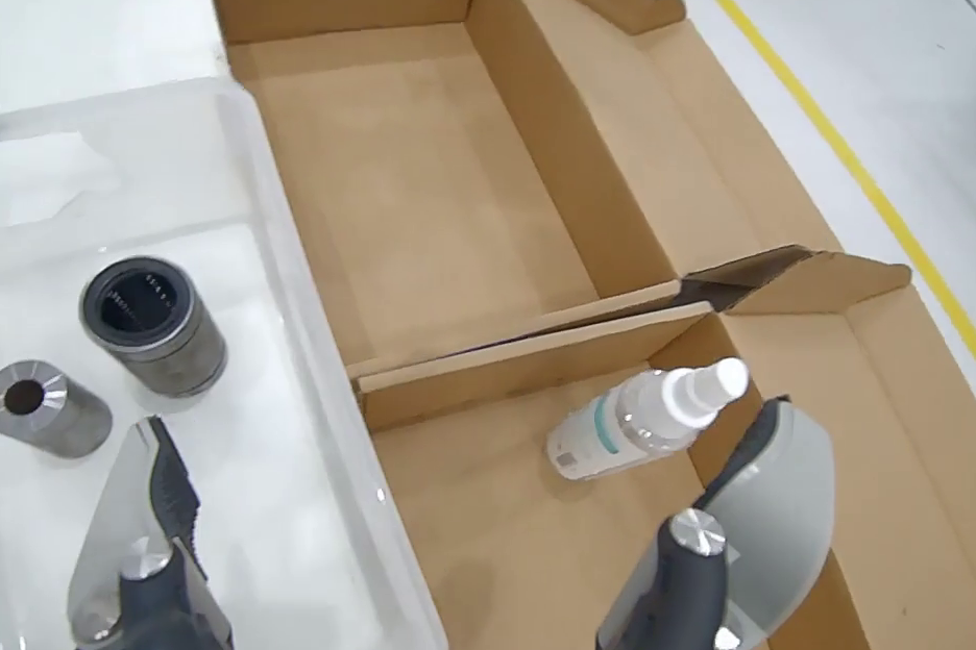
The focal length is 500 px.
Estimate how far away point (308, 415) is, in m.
0.297
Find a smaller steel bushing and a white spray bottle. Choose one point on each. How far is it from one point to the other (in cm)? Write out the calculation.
Smaller steel bushing: pixel (45, 408), depth ~ 22.6 cm
White spray bottle: pixel (643, 423), depth ~ 21.7 cm
Offset across the image ~ 27.2 cm
Depth offset = 22.6 - 21.7 = 0.9 cm
Distance = sqrt(offset across the image**2 + depth offset**2) = sqrt(27.2**2 + 0.9**2) = 27.2 cm
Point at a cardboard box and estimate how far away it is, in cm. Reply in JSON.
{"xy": [886, 480], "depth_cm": 31.5}
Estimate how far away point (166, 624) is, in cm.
7.3
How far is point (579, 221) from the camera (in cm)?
35.5
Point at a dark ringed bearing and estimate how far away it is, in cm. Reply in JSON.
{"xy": [152, 340], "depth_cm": 22.5}
